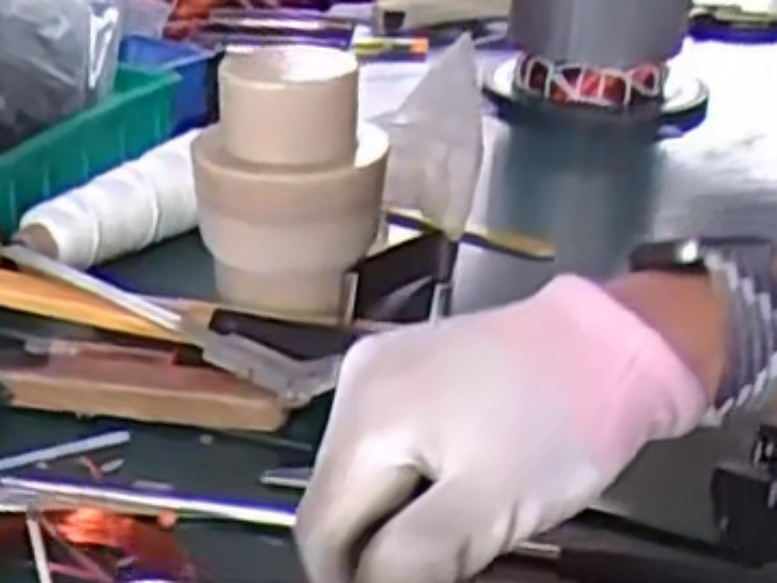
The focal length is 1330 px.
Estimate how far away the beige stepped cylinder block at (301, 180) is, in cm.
77.6
